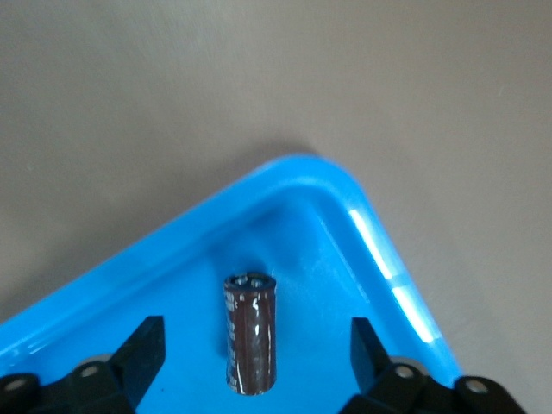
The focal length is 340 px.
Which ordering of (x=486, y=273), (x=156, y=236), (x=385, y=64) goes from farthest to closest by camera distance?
(x=486, y=273), (x=385, y=64), (x=156, y=236)

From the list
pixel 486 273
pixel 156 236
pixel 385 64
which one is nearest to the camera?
pixel 156 236

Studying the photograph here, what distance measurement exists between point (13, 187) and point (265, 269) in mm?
149

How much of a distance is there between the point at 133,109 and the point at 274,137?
79 mm

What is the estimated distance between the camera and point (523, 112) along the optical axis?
0.645 ft

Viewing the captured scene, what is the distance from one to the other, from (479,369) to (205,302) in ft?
0.613

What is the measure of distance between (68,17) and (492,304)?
0.985ft

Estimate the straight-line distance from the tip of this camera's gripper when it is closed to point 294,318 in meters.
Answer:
0.046

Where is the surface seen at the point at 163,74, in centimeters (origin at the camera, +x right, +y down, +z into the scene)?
(-6.3, -7.4, 18.1)

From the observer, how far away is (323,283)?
0.203m

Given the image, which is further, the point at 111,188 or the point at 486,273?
the point at 486,273

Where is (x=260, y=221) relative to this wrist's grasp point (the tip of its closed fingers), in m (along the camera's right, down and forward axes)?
(0.000, -0.056, 0.029)

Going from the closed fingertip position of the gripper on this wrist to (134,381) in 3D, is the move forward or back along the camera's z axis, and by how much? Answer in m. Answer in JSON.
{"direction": "back", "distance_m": 0.043}

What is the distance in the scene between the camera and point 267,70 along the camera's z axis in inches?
7.25

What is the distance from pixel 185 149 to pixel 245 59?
59 mm

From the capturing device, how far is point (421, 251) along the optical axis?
0.206m

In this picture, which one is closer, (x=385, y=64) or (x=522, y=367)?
(x=385, y=64)

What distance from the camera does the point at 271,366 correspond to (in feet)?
0.604

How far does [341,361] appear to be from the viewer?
21.2 cm

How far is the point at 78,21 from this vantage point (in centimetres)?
17.5

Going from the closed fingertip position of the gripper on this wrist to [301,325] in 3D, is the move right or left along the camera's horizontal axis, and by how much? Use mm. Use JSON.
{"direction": "right", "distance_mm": 24}

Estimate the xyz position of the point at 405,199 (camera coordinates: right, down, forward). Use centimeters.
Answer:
(7.6, -0.7, 20.1)

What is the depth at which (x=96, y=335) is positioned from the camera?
19.7 cm

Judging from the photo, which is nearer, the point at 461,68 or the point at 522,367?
the point at 461,68

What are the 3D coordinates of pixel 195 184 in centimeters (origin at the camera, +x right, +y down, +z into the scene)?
(-4.8, -1.5, 19.1)

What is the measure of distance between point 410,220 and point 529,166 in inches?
3.15

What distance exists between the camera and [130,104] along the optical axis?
18.3cm
